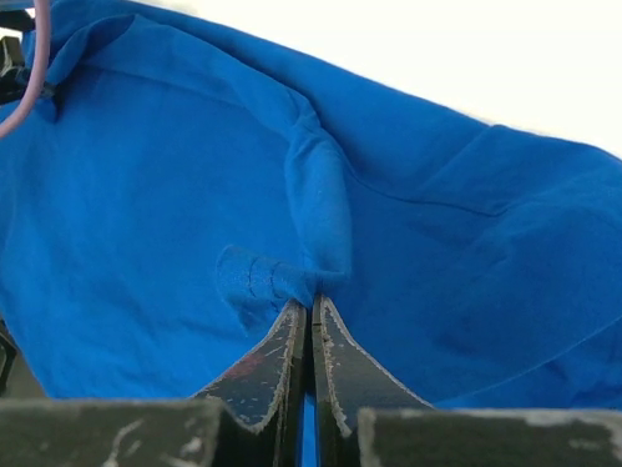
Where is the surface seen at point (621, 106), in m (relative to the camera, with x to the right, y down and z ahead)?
(0.156, -0.064, 0.240)

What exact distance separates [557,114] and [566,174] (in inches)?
1.38

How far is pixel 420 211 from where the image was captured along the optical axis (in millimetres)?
281

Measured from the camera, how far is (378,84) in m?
0.30

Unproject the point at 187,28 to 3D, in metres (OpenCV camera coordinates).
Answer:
(-0.096, -0.161, 0.386)

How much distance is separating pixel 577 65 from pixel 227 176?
23.3 cm

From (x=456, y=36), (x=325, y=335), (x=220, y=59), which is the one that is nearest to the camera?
(x=325, y=335)

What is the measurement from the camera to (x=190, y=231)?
1.215 feet

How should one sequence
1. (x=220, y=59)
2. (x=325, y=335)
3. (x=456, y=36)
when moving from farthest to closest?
(x=220, y=59) → (x=456, y=36) → (x=325, y=335)

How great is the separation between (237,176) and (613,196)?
236 mm

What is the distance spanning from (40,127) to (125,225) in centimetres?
17.1

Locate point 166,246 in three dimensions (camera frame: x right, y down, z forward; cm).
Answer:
(-11.2, 1.0, 38.2)

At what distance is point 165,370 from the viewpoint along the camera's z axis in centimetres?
36.9

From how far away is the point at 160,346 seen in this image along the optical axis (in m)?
0.38

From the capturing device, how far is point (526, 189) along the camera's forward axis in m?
0.25

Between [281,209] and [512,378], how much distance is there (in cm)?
17.5

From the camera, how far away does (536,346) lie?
0.778 ft

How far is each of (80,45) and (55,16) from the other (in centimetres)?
6.5

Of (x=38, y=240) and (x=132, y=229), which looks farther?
(x=38, y=240)

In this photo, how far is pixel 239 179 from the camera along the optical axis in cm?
35.4

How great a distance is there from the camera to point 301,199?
0.30 meters

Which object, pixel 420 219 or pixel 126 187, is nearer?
pixel 420 219

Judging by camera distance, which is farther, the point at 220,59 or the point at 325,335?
the point at 220,59
